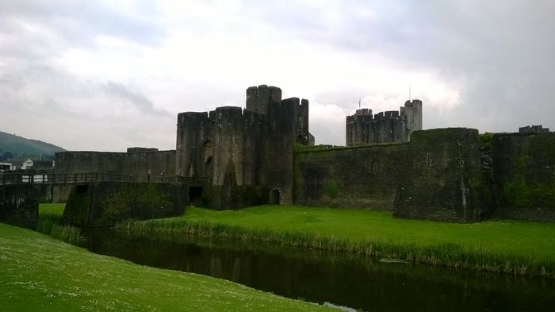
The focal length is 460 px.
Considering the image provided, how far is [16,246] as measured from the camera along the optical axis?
14.3 meters

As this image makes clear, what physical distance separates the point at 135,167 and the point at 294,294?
4002 centimetres

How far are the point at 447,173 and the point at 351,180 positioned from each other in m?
9.44

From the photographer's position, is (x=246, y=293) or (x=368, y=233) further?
(x=368, y=233)

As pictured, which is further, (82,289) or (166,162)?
(166,162)

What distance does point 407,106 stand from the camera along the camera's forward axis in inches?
2056

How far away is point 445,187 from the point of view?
90.3 feet

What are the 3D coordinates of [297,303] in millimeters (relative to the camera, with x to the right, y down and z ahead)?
(544, 3971, 12500)

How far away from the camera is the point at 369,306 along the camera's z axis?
47.8ft

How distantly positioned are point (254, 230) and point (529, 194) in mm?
15906

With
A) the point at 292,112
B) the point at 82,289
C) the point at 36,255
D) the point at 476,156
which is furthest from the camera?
the point at 292,112

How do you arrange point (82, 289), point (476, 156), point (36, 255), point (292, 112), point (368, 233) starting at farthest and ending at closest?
1. point (292, 112)
2. point (476, 156)
3. point (368, 233)
4. point (36, 255)
5. point (82, 289)

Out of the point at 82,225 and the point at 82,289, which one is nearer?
the point at 82,289

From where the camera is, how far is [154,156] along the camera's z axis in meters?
51.2

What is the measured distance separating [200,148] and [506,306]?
33686 mm

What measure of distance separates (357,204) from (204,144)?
655 inches

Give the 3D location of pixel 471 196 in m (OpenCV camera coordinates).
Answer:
(11.08, 2.31, 26.53)

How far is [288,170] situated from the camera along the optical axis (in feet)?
137

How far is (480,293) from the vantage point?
52.0ft

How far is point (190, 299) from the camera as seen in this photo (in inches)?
402

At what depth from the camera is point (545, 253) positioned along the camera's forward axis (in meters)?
17.8

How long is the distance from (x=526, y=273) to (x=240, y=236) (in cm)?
1511

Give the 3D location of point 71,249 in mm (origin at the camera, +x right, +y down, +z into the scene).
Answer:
(-7957, 3618, 17953)
